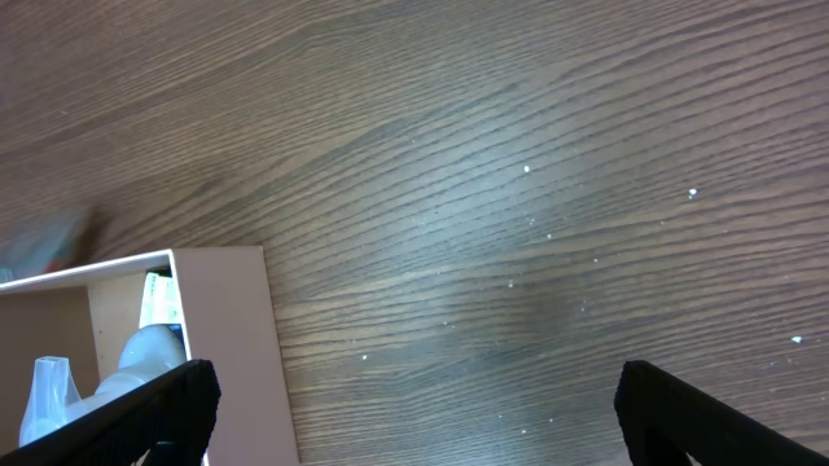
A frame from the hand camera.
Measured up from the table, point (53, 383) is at seventeen centimetres.
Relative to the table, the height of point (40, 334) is five centimetres.
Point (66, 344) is three centimetres above the table.
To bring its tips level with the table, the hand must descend twenty-three centimetres.
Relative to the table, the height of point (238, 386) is seven centimetres.
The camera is thirty-two centimetres above the table.
